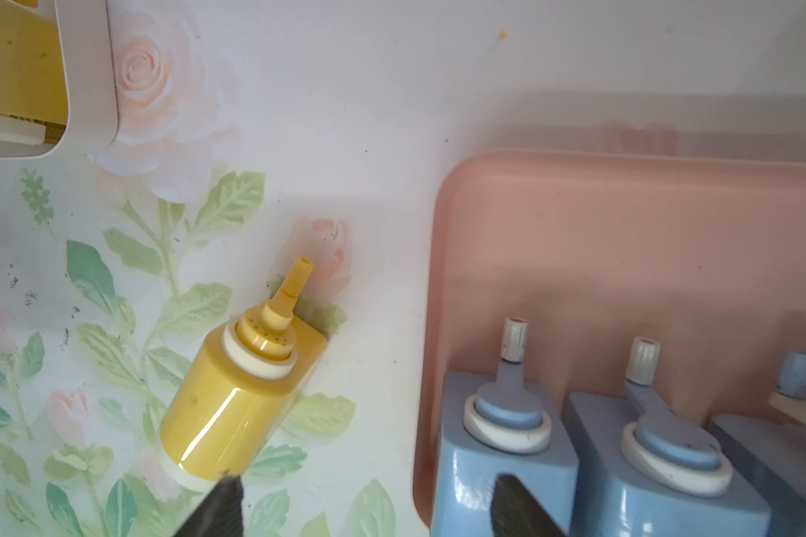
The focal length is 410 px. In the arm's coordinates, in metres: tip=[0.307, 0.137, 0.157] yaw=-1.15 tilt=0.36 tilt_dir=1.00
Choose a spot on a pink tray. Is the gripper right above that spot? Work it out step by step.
Pink tray: at (738, 261)
Where the gripper would land: (420, 312)
Offset right in the image ~ 0.155 m
Offset up in the image ~ 0.035 m
Image right, in the arm's axes = (cos(yaw), sin(yaw)) = (cos(-1.15), sin(-1.15)) = (0.408, -0.913)
Image up, in the arm's axes = (-sin(yaw), cos(yaw)) = (0.913, 0.408)
Move = offset right * image right + offset up * image up = 0.155 * (0.408, -0.913) + 0.035 * (0.913, 0.408) = (0.095, -0.127) m
Goal = tip + move = (0.307, 0.137) + (0.095, -0.127) = (0.402, 0.010) m
Distance to move = sqrt(0.095**2 + (-0.127)**2) = 0.159 m
Lined up (within 0.02 m)? 0.159 >= 0.02, so no
